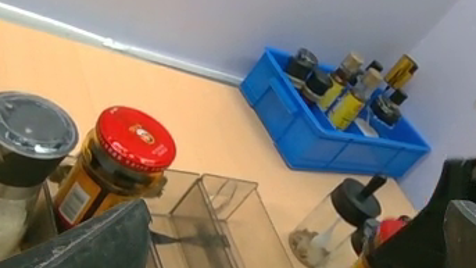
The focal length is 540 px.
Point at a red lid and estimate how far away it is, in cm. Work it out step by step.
Pixel: (133, 136)
Edge pixels: (99, 119), (171, 160)
Span in pixels = sqrt((171 - 99)^2 + (160 - 119)^2) = 83 px
Real span: about 6.1 cm
Depth = focal length * real span / span in pixels = 540 * 6.1 / 83 = 39.7 cm
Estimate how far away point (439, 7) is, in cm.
103.9
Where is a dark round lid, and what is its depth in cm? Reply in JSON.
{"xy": [355, 202], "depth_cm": 63.9}
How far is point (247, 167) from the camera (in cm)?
74.8
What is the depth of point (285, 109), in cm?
83.2
